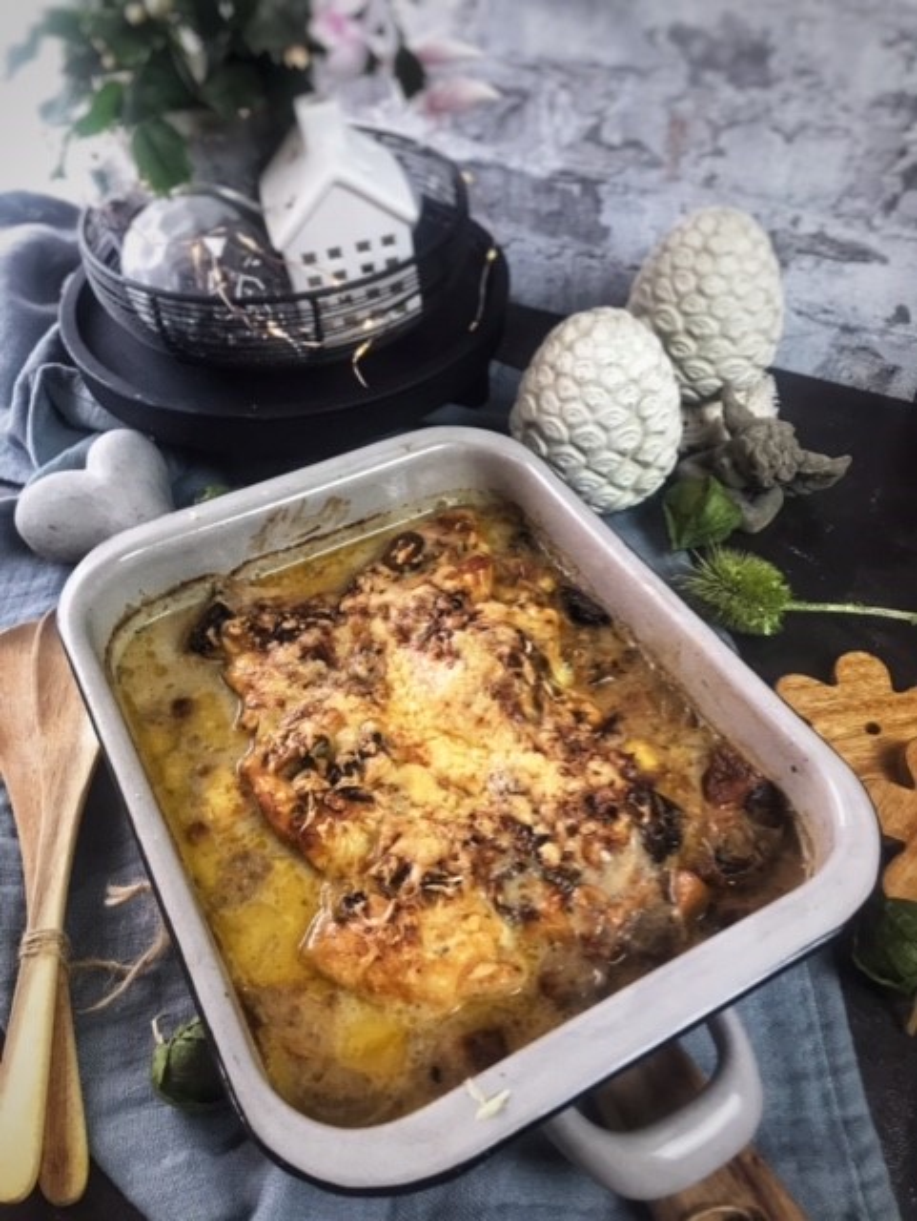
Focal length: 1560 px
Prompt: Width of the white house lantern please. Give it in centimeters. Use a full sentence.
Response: The white house lantern measures 7.9 cm across.

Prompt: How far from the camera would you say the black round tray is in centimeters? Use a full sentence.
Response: The distance between the camera and the black round tray comes out to 87.7 cm.

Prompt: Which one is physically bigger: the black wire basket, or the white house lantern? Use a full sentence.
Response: Between the white house lantern and the black wire basket, the bigger item is the black wire basket.

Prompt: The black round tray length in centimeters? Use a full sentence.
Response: The actual length of the black round tray is close to 22.5 cm.

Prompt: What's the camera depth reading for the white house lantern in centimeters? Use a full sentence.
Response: Seen from the camera, the white house lantern lies at a depth of 81.8 cm.

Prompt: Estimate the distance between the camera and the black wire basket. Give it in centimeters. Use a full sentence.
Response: From the viewpoint of this photo, the black wire basket is 84.1 cm away.

